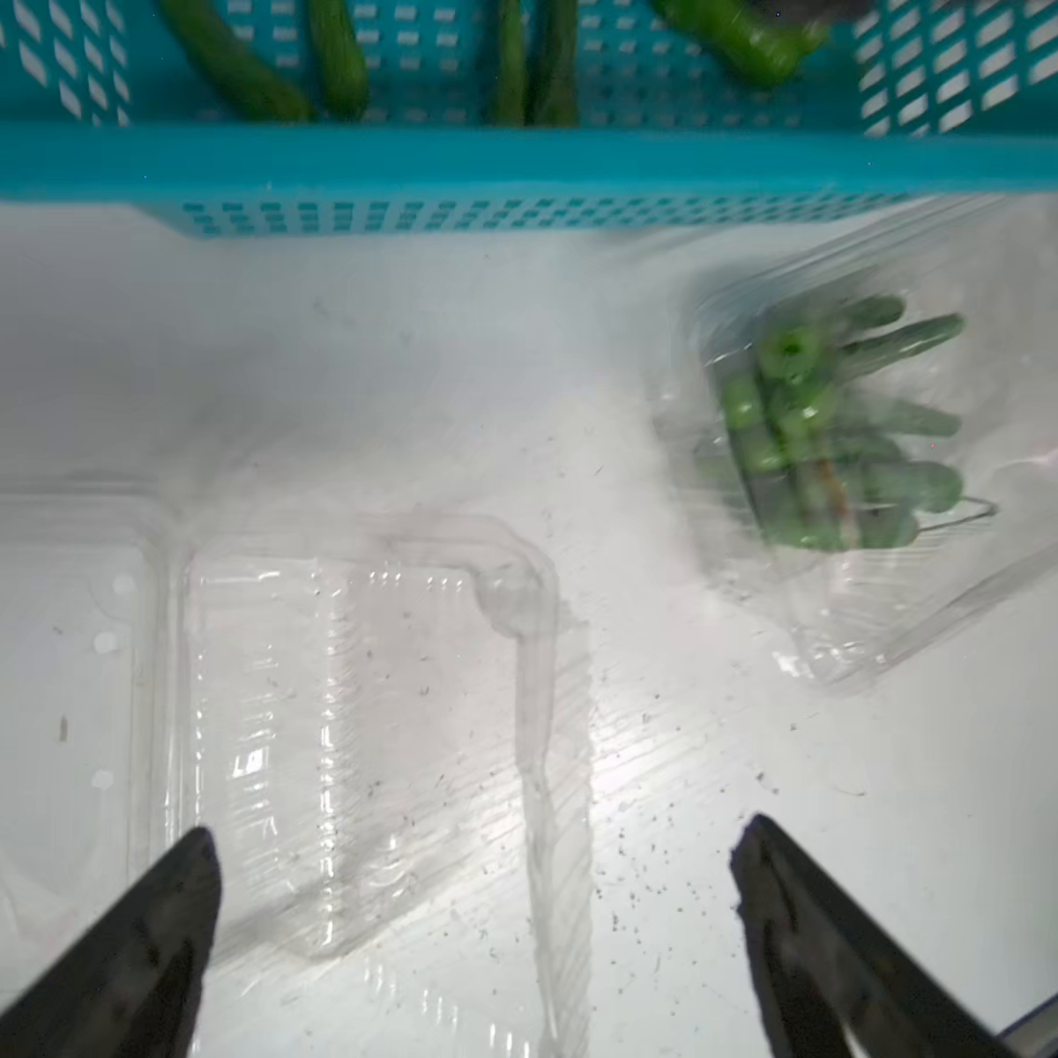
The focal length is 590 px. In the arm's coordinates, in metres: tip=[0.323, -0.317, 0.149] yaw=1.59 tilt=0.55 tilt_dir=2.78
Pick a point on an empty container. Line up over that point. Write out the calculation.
Empty container: at (355, 733)
Spot straight below the gripper: (389, 675)
Error right in the picture ≈ -0.012 m
Error up in the picture ≈ -0.020 m
Picture right, in the arm's axes = (cos(yaw), sin(yaw)) = (cos(1.59), sin(1.59)) = (-0.019, 1.000)
Picture up, in the arm's axes = (-sin(yaw), cos(yaw)) = (-1.000, -0.019)
Move = error right * picture right + error up * picture up = -0.012 * (-0.019, 1.000) + (-0.020) * (-1.000, -0.019) = (0.020, -0.012) m
Goal = tip + move = (0.323, -0.317) + (0.020, -0.012) = (0.343, -0.329) m
Distance to move = sqrt(0.020^2 + (-0.012)^2) = 0.023 m
Lined up to begin with (within 0.02 m)? 0.023 >= 0.02, so no
